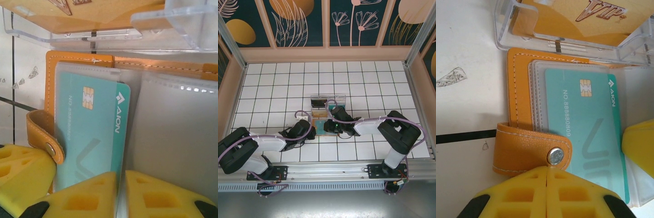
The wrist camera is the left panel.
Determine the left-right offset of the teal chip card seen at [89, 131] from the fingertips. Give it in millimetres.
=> 16 millimetres to the left.
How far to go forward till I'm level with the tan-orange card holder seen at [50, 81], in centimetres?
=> 5.6 centimetres.
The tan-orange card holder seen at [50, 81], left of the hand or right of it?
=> Left.
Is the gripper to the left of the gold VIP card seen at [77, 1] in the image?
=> No.
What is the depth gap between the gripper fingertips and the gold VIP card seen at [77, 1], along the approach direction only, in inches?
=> 0.8 inches.
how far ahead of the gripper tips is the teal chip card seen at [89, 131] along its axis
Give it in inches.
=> 0.7 inches.
